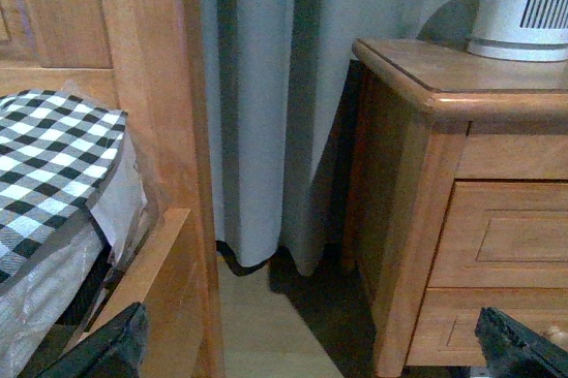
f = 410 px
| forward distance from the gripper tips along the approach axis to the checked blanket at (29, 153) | 17.5 centimetres. |
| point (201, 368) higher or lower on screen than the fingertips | Lower. |
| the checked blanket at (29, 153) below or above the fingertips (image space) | Above. |
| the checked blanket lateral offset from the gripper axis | Left: 16.4 centimetres. |
